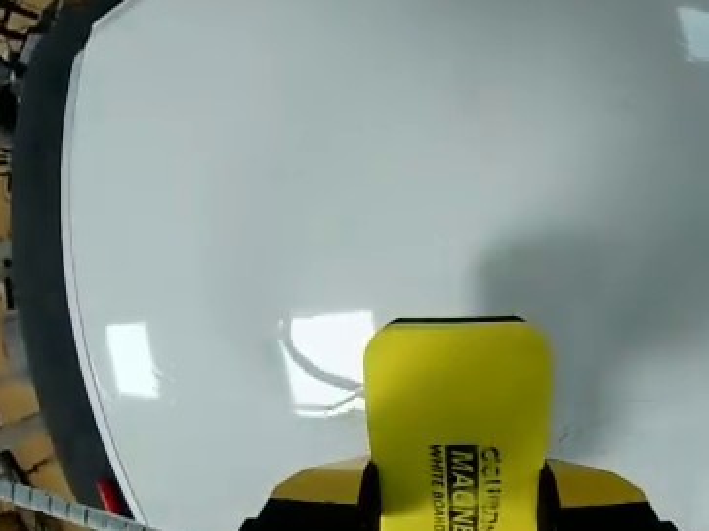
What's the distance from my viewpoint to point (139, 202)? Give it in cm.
Roughly 23.7 centimeters
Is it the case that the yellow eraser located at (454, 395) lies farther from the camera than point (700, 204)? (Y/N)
N
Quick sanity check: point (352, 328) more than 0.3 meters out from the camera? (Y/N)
N
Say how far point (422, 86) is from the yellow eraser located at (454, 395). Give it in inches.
Roughly 5.4 inches
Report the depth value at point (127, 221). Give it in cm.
Roughly 24.2 centimeters
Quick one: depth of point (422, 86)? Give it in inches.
Roughly 6.8 inches
